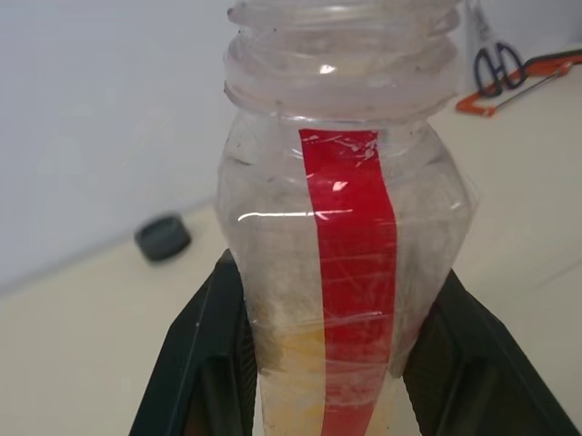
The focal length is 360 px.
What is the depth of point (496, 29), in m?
0.61
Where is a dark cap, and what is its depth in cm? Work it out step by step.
Position in the image: (165, 238)
Endpoints: (140, 250), (185, 226)
Apparent size = √((185 − 140)² + (250 − 226)²) = 51 px
True size ≈ 5.8 cm
Depth = focal length × true size ÷ apparent size = 360 × 5.8 ÷ 51 = 40.9 cm
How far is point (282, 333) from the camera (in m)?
0.07
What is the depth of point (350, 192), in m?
0.06
